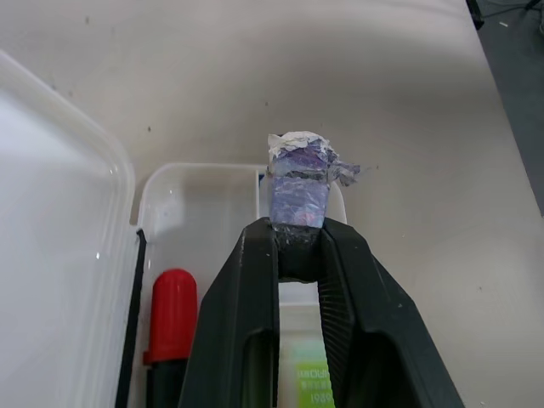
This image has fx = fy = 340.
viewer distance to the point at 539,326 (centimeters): 14.3
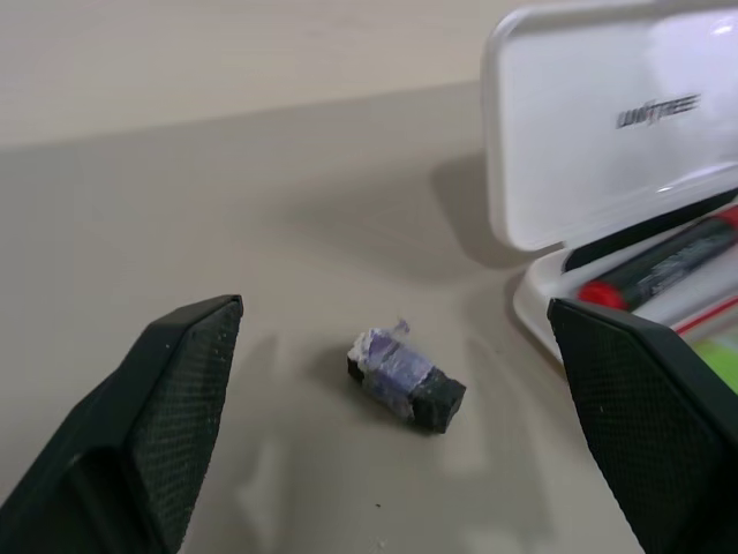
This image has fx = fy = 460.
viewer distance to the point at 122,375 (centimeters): 6.4
